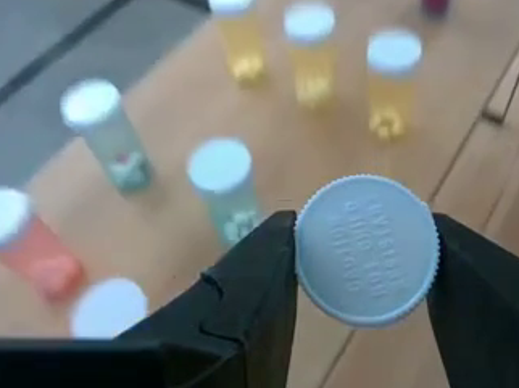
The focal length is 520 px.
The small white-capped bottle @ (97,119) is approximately 23 millimeters in width.
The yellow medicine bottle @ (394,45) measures 22 millimeters across.
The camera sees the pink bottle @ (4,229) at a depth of 207 millimeters.
